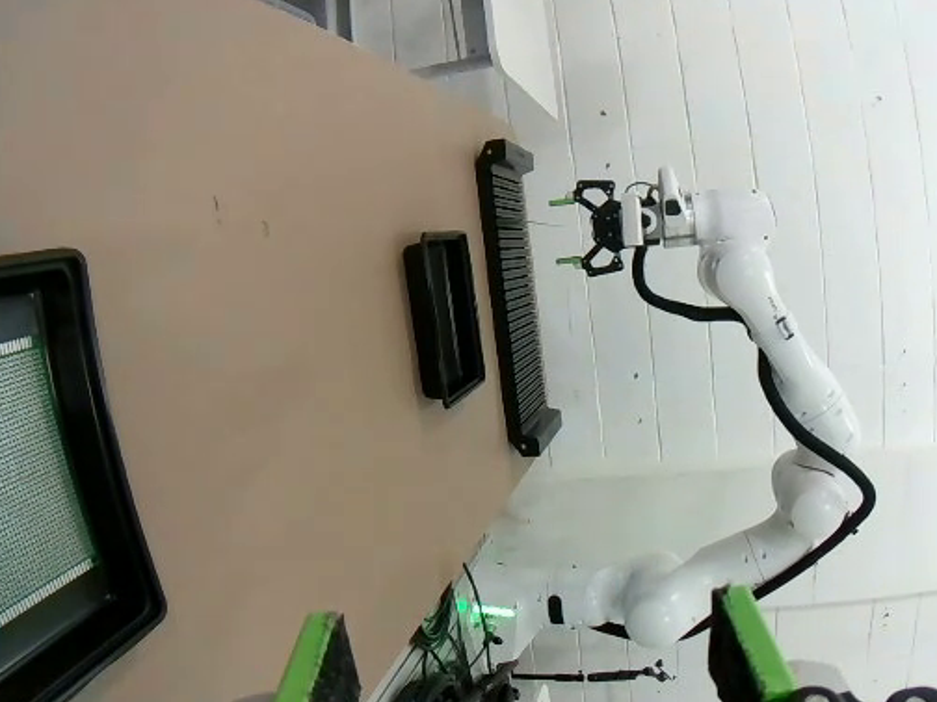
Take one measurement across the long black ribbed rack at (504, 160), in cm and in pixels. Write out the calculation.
Physical size ≈ 48.0 cm
Opposite edges: (501, 139), (536, 455)
Size in pixels = sqrt((536 - 501)^2 + (455 - 139)^2) = 318 px
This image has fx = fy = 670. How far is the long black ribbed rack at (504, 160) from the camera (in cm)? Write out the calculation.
Distance = focal length * physical size / size in pixels = 670 * 48.0 / 318 = 101.1 cm
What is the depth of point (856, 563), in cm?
208.1
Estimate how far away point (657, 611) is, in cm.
107.3
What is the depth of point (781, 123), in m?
1.836
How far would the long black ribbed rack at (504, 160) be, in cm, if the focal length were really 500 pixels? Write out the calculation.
Distance = focal length * physical size / size in pixels = 500 * 48.0 / 318 = 75.5 cm
